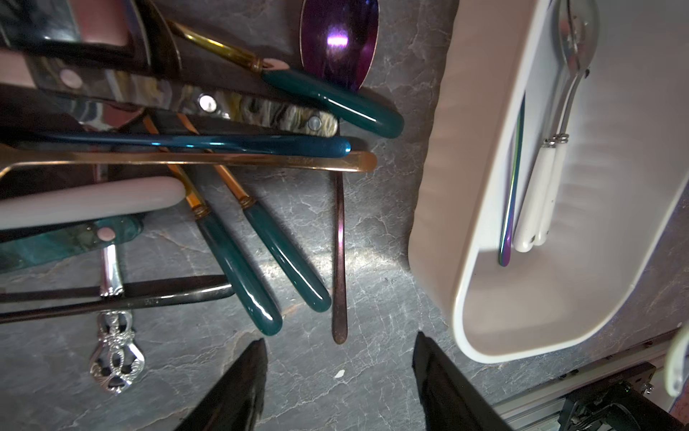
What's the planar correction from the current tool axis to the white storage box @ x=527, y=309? right by 14.6cm, down by 6.0cm
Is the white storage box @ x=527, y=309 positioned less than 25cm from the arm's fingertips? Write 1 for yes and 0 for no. 1
